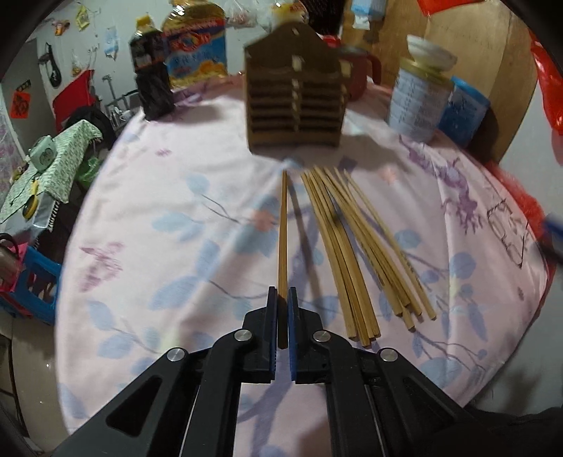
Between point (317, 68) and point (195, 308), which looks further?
point (317, 68)

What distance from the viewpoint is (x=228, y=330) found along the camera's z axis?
6.36 inches

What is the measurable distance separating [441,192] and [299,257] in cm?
27.4

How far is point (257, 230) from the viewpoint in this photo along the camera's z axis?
216 mm

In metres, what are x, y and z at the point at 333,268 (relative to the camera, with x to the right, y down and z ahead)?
(0.047, 0.027, 0.197)

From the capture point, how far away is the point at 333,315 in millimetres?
174

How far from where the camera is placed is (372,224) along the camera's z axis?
233mm

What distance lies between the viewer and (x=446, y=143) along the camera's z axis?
36.2 centimetres

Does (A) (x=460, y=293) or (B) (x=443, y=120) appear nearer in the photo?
(A) (x=460, y=293)

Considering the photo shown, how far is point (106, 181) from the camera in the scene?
0.817ft

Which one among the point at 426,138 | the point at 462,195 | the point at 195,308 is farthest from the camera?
the point at 426,138

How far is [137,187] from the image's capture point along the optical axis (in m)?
0.25

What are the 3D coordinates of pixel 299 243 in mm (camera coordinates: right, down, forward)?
(17, 4, 212)

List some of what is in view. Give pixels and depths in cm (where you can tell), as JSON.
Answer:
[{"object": "pink flowered tablecloth", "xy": [169, 218], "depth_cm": 22.1}, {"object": "single chopstick", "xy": [282, 232]}, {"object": "wooden slatted holder", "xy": [295, 102], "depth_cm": 24.7}]

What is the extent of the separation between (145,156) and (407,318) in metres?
0.42

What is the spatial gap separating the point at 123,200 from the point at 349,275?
0.962 feet

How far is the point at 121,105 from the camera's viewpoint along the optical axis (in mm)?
1467

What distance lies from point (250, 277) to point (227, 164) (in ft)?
0.55
